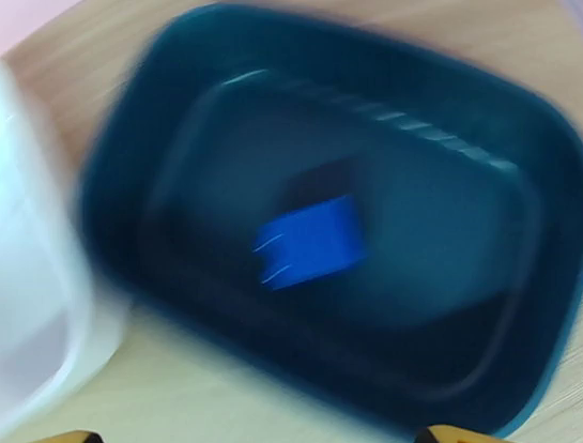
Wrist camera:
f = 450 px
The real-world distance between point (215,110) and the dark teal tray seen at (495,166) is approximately 17.1 centimeters.
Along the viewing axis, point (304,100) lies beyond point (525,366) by 8.8 centimeters.
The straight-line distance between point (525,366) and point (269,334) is 13.5 centimeters.
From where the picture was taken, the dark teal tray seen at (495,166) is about 23.2 centimeters away.
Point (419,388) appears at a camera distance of 21.9 centimeters.
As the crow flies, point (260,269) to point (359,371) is 7.8 centimeters.
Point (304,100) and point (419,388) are 17.6 centimeters apart.
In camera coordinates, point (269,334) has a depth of 23.8 centimeters.
